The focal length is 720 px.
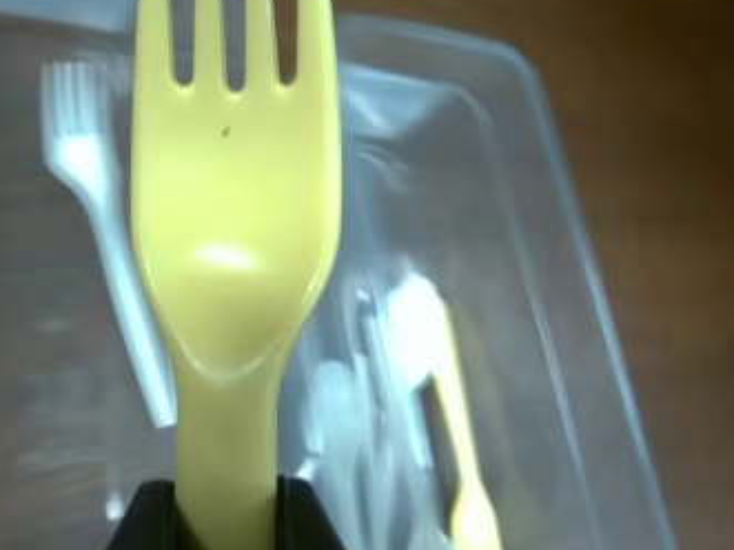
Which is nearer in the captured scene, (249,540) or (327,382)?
(249,540)

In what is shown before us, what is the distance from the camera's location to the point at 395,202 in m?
0.435

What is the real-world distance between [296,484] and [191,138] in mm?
46

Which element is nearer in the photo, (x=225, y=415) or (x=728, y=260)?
(x=225, y=415)

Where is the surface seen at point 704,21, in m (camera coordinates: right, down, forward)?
(0.321, -0.248, 0.763)

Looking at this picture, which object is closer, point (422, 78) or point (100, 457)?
point (100, 457)

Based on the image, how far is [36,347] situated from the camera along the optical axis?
11.18 inches

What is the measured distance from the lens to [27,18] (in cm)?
31.2

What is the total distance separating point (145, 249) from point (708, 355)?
56.9 cm

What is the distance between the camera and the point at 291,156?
0.094 metres

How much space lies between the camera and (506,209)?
496 mm

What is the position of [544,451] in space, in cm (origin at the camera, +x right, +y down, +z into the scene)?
(10.1, 10.4, 45.1)

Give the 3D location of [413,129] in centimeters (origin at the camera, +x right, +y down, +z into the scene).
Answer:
(2.5, -8.4, 42.8)

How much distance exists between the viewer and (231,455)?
89 mm

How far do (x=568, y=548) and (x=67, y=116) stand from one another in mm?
362

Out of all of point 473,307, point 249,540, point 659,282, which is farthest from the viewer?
point 659,282

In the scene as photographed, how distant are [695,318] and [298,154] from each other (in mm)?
559

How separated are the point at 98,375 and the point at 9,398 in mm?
38

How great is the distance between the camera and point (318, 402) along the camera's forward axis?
14.21 inches

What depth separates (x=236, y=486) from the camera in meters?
0.088

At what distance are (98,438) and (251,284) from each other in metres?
0.231

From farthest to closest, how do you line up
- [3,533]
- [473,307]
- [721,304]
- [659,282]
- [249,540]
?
[721,304], [659,282], [473,307], [3,533], [249,540]

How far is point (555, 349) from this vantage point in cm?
48.5
